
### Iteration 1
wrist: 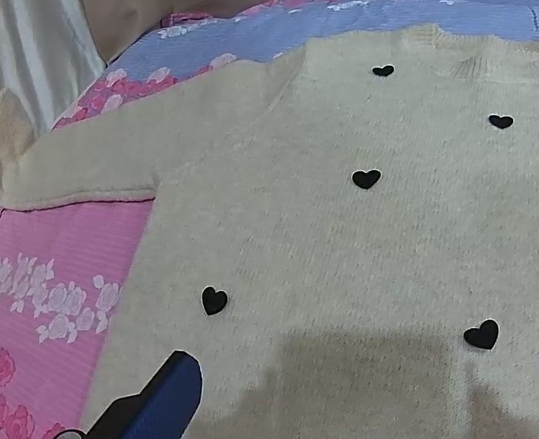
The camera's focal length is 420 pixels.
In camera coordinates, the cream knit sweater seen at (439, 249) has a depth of 24.6 centimeters.
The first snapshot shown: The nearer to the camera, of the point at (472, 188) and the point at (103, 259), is the point at (472, 188).

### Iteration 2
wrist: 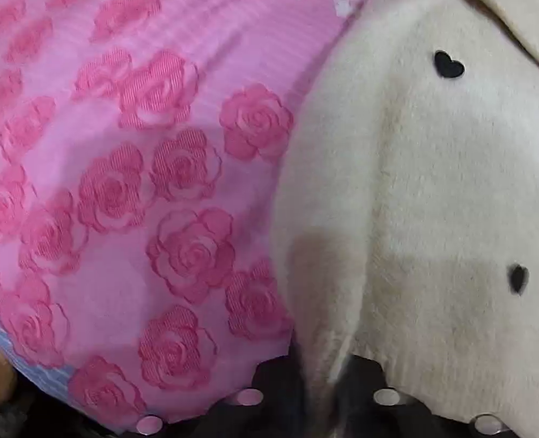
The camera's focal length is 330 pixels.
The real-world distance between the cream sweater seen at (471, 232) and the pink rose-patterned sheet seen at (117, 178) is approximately 16.5 centimeters.

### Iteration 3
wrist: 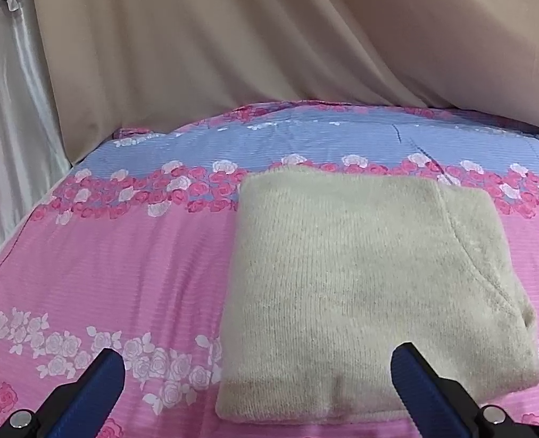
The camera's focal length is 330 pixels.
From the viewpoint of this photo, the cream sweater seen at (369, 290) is 22.0 centimeters away.
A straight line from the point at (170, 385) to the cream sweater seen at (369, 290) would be 17.7 centimeters long.
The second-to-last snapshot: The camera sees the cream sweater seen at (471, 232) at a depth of 13.7 centimeters.
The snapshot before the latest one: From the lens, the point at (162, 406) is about 11.8 centimeters away.
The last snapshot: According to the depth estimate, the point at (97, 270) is 34.0 centimeters from the camera.
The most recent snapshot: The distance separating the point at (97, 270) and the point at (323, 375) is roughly 28.3 centimeters.
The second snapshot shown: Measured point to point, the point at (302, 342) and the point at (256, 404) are 2.9 centimeters apart.
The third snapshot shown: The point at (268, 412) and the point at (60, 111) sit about 61.2 centimeters from each other.
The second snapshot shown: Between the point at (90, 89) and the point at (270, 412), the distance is 16.3 centimeters.
